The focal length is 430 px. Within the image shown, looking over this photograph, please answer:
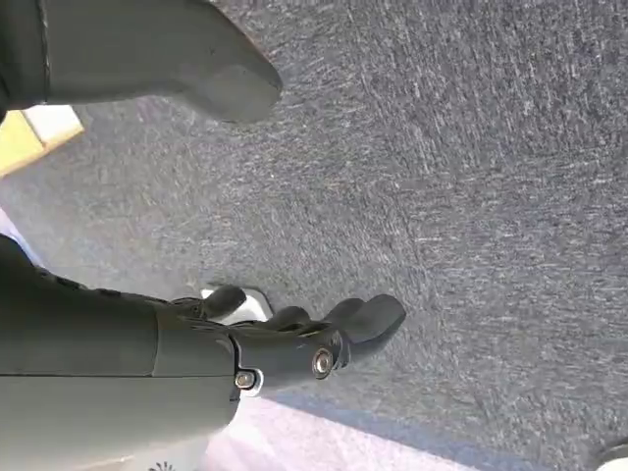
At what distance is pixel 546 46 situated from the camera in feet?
1.819

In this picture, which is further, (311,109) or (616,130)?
(311,109)

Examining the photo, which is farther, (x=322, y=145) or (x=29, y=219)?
(x=29, y=219)

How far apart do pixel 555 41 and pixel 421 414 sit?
39.22 inches

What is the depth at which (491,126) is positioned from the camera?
0.645 meters

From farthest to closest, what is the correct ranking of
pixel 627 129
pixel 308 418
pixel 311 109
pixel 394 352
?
pixel 308 418 > pixel 394 352 > pixel 311 109 > pixel 627 129

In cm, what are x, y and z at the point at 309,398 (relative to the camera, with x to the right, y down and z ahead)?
(-1.8, 58.6, 151.7)

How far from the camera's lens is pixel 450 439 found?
47.30 inches

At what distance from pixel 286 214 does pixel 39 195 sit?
132.7cm

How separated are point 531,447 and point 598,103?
2.781 ft

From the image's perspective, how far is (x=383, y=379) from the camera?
3.941ft

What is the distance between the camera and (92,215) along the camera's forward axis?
5.080 feet

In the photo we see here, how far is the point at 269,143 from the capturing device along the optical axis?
0.891 meters

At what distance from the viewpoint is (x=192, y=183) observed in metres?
1.109

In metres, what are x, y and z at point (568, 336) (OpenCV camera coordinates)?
(0.461, 0.183, 0.797)

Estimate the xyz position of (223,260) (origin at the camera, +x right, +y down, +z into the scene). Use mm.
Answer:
(-273, 75, 1258)

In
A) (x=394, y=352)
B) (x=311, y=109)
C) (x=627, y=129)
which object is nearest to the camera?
(x=627, y=129)

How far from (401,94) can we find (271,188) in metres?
0.388

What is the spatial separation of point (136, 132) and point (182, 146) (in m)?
0.170

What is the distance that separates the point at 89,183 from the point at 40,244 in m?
0.973

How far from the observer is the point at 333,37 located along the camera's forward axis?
2.252 feet

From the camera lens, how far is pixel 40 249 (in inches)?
84.62

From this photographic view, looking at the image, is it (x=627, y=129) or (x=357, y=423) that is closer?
(x=627, y=129)
